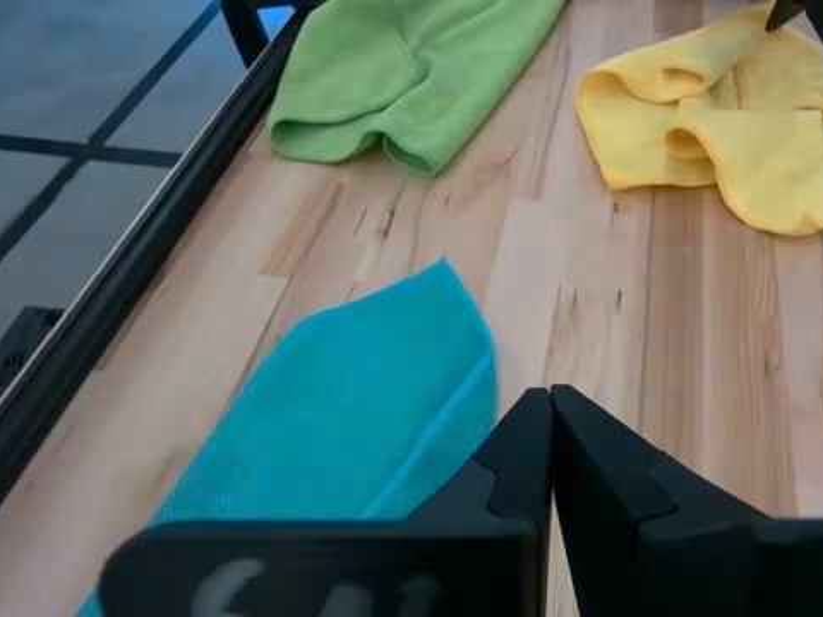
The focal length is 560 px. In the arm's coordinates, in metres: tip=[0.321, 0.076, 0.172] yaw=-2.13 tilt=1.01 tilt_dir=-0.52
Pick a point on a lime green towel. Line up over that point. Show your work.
Lime green towel: at (405, 67)
Where the gripper would land: (545, 596)
Error right in the picture ≈ -0.097 m
Error up in the picture ≈ 0.400 m
Picture right, in the arm's axes = (cos(yaw), sin(yaw)) = (cos(-2.13), sin(-2.13)) = (-0.531, -0.848)
Picture up, in the arm's axes = (-sin(yaw), cos(yaw)) = (0.848, -0.531)
Move = error right × picture right + error up × picture up = -0.097 × (-0.531, -0.848) + 0.400 × (0.848, -0.531) = (0.391, -0.130) m
Target = tip + move = (0.321, 0.076) + (0.391, -0.130) = (0.712, -0.054) m
Length of the move = √(0.391² + (-0.130)²) = 0.412 m
Already lined up (within 0.02 m)? 0.412 ≥ 0.02, so no
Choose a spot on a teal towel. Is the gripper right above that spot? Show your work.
Teal towel: at (359, 419)
Where the gripper would land: (545, 596)
Error right in the picture ≈ -0.096 m
Error up in the picture ≈ 0.086 m
Picture right, in the arm's axes = (cos(yaw), sin(yaw)) = (cos(-2.13), sin(-2.13)) = (-0.531, -0.848)
Picture up, in the arm's axes = (-sin(yaw), cos(yaw)) = (0.848, -0.531)
Move = error right × picture right + error up × picture up = -0.096 × (-0.531, -0.848) + 0.086 × (0.848, -0.531) = (0.124, 0.036) m
Target = tip + move = (0.321, 0.076) + (0.124, 0.036) = (0.445, 0.112) m
Length of the move = √(0.124² + 0.036²) = 0.129 m
Lined up (within 0.02 m)? 0.129 ≥ 0.02, so no
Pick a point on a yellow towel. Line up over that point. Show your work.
Yellow towel: at (770, 143)
Where the gripper would land: (545, 596)
Error right in the picture ≈ 0.165 m
Error up in the picture ≈ 0.267 m
Picture right, in the arm's axes = (cos(yaw), sin(yaw)) = (cos(-2.13), sin(-2.13)) = (-0.531, -0.848)
Picture up, in the arm's axes = (-sin(yaw), cos(yaw)) = (0.848, -0.531)
Move = error right × picture right + error up × picture up = 0.165 × (-0.531, -0.848) + 0.267 × (0.848, -0.531) = (0.139, -0.282) m
Target = tip + move = (0.321, 0.076) + (0.139, -0.282) = (0.460, -0.206) m
Length of the move = √(0.139² + (-0.282)²) = 0.314 m
Already lined up (within 0.02 m)? 0.314 ≥ 0.02, so no
